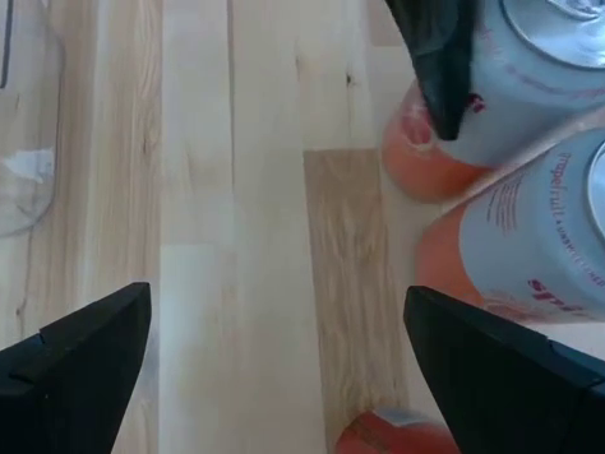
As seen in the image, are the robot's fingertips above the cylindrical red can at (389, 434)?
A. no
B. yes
B
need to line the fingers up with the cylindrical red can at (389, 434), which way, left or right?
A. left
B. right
B
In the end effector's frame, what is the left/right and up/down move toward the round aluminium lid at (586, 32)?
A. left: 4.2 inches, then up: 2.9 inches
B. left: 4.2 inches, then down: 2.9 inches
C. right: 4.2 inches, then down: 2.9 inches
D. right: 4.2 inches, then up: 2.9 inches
D
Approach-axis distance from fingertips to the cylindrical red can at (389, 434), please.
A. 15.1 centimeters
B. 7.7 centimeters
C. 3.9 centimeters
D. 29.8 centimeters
C
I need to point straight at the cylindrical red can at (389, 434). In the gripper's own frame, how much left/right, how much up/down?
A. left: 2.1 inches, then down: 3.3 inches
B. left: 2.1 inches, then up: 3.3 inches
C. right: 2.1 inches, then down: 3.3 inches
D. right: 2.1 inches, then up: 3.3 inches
C
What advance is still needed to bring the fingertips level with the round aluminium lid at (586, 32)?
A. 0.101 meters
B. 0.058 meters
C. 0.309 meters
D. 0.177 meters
B
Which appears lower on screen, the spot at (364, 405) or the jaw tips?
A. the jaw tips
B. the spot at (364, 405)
B
